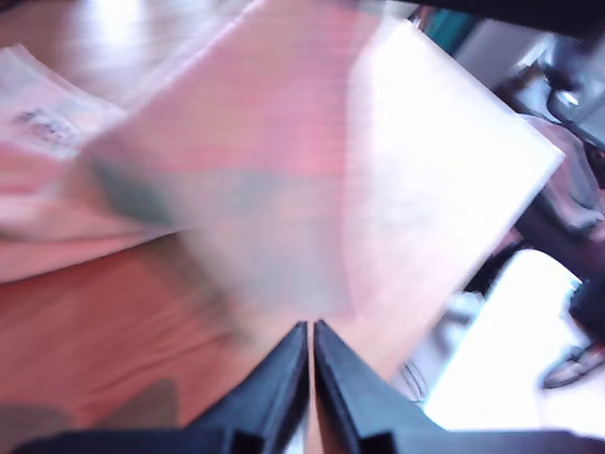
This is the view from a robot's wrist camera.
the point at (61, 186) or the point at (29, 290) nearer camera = The point at (29, 290).
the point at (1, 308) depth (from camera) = 27 centimeters.
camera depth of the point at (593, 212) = 103 centimeters.
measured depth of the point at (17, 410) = 24 centimeters.
